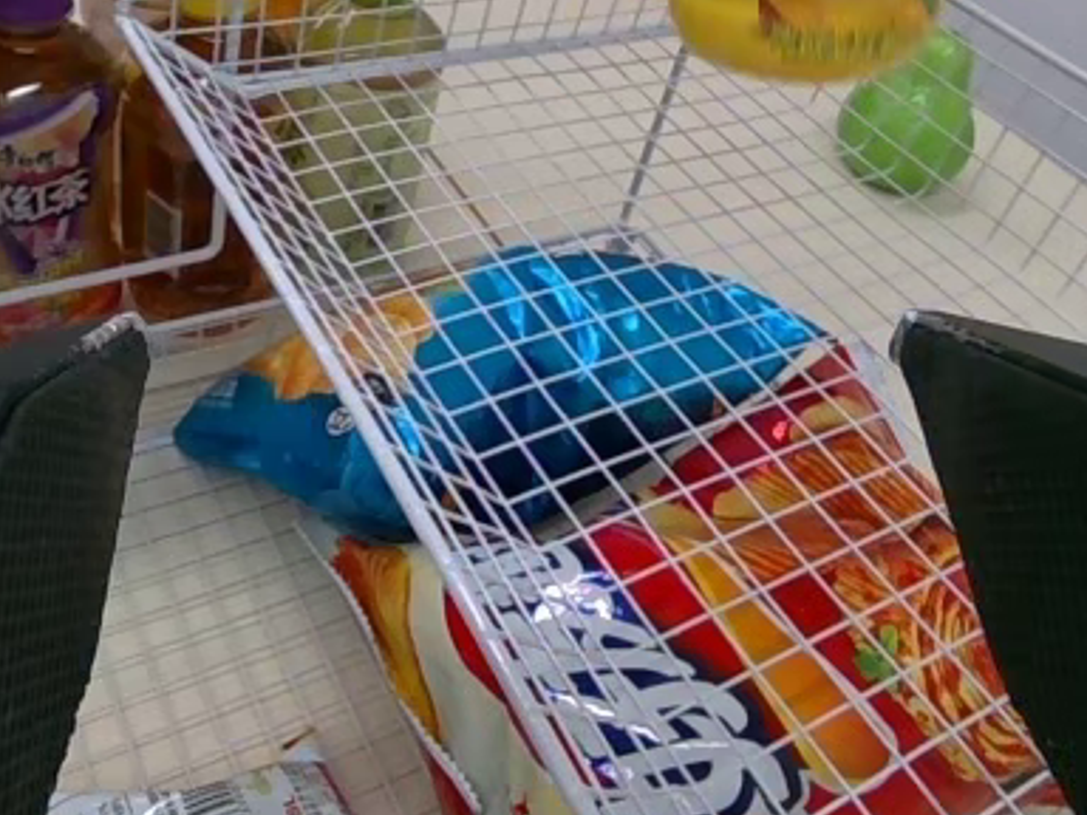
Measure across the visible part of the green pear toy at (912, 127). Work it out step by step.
True span ≈ 7.6 cm
Endpoints: (850, 172), (970, 87)
Span in pixels = sqrt((970 - 850)^2 + (172 - 87)^2) = 147 px
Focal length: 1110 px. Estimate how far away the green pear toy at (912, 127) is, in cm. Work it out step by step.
Depth = focal length * true span / span in pixels = 1110 * 7.6 / 147 = 57.4 cm
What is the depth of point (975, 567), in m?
0.092
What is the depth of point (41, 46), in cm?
34.0
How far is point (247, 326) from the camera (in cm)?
41.8
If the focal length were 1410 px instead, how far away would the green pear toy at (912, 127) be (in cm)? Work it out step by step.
Depth = focal length * true span / span in pixels = 1410 * 7.6 / 147 = 72.9 cm
